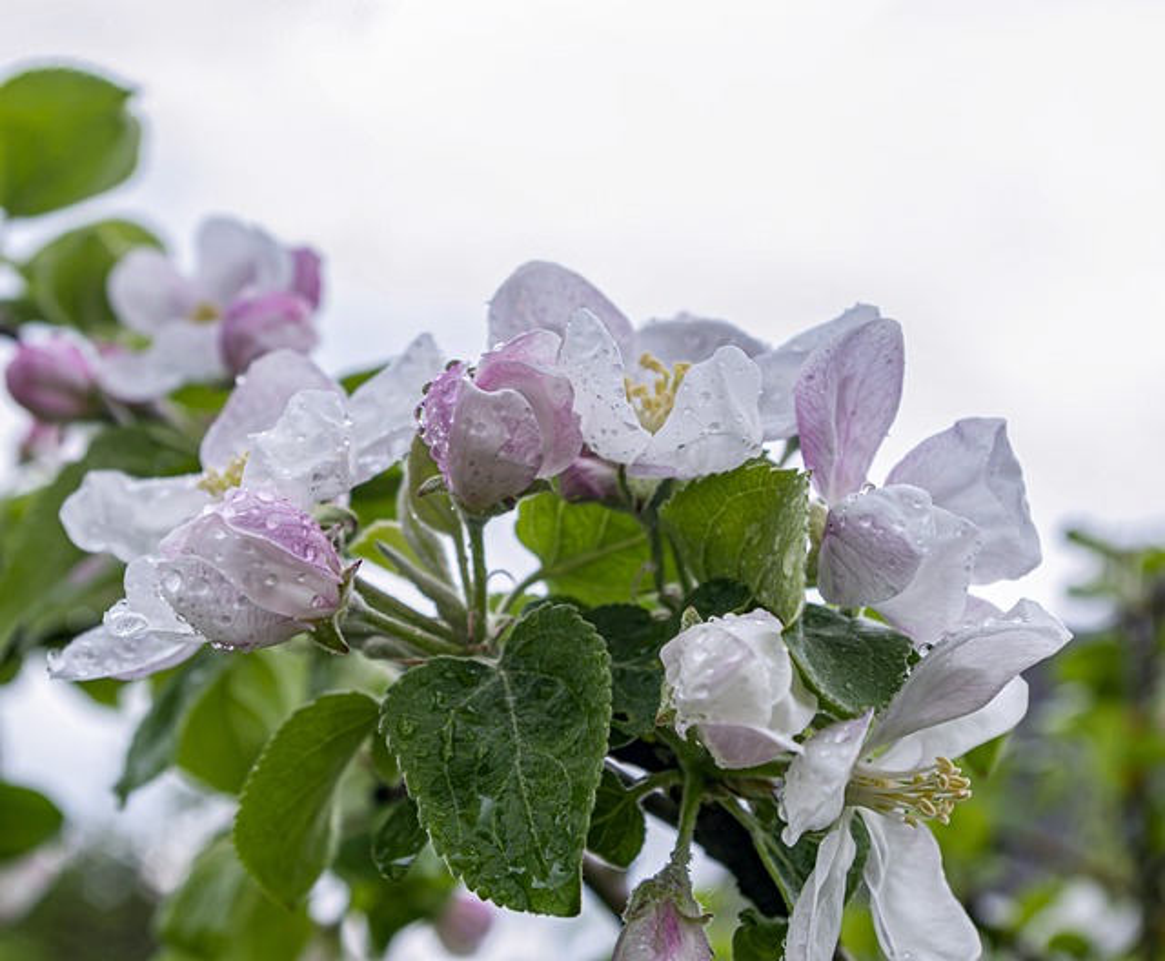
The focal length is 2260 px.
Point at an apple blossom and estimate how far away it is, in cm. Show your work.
Pixel: (738, 688)
Edges: (694, 625), (781, 754)
Apparent span = sqrt((781 - 694)^2 + (754 - 625)^2) = 156 px
Real span: about 1.6 cm
Distance from the camera = focal length * real span / apparent span = 2260 * 1.6 / 156 = 23.2 cm
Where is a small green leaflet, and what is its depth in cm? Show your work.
Pixel: (508, 758)
Edges: (501, 903), (530, 612)
Apparent span = sqrt((530 - 501)^2 + (903 - 612)^2) = 292 px
Real span: about 3.2 cm
Distance from the camera = focal length * real span / apparent span = 2260 * 3.2 / 292 = 24.8 cm
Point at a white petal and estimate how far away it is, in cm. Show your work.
Pixel: (971, 670)
Edges: (871, 743), (1053, 617)
Apparent span = sqrt((1053 - 871)^2 + (743 - 617)^2) = 221 px
Real span: about 2.5 cm
Distance from the camera = focal length * real span / apparent span = 2260 * 2.5 / 221 = 25.6 cm
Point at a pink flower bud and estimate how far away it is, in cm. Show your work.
Pixel: (250, 572)
Edges: (159, 566), (343, 576)
Apparent span = sqrt((343 - 159)^2 + (576 - 566)^2) = 184 px
Real span: about 2.0 cm
Distance from the camera = focal length * real span / apparent span = 2260 * 2.0 / 184 = 24.6 cm
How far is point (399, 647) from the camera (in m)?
0.28
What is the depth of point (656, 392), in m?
0.30
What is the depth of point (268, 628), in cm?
25.1
